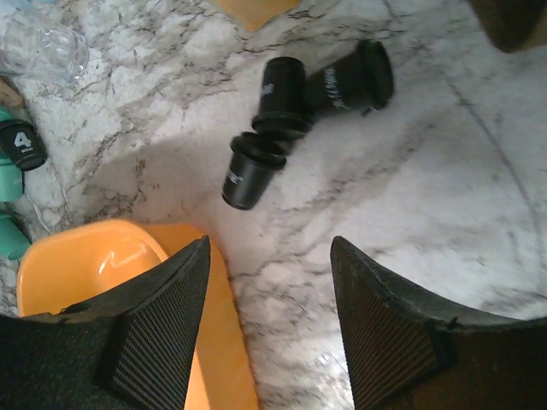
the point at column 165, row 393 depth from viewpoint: 9.0 centimetres
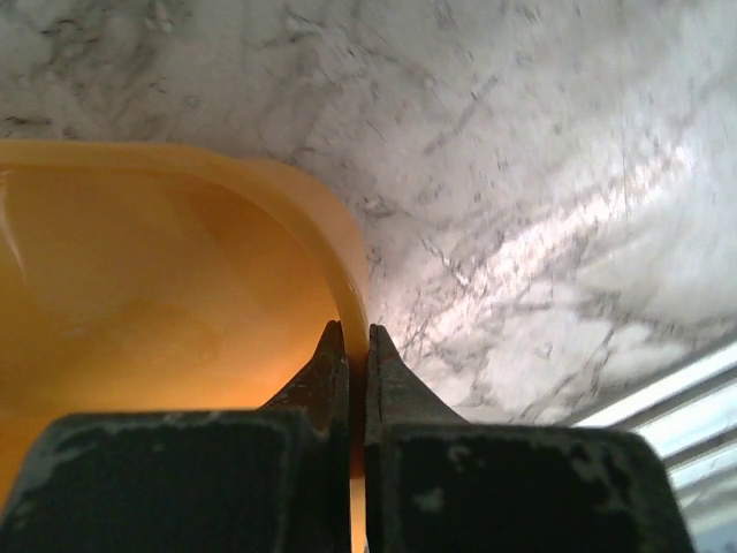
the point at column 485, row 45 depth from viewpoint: 15.6 centimetres
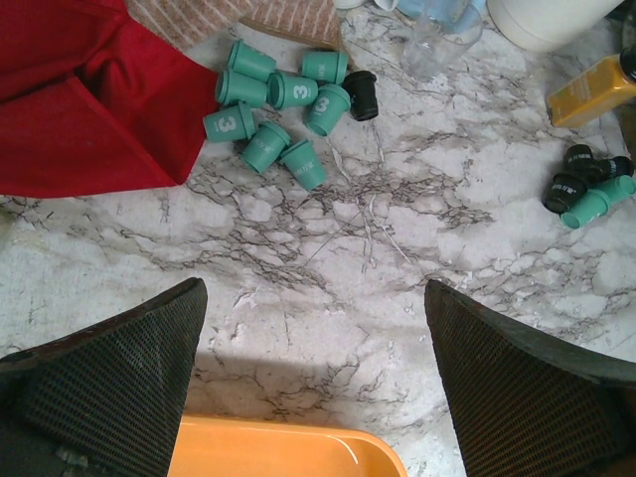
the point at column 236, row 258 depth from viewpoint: 34.9 centimetres
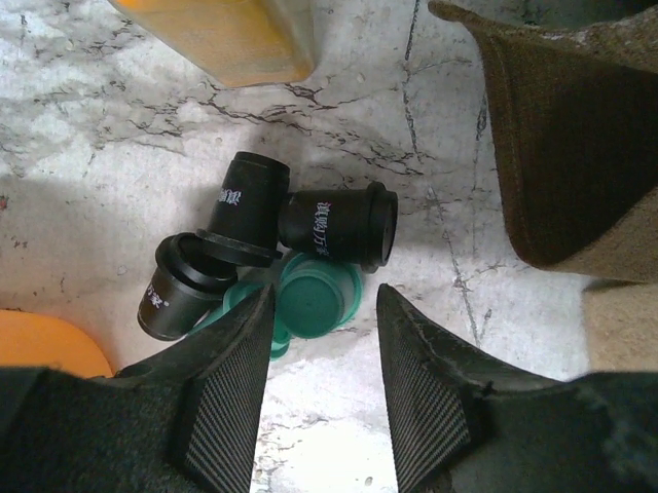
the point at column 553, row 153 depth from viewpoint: 15.9 centimetres
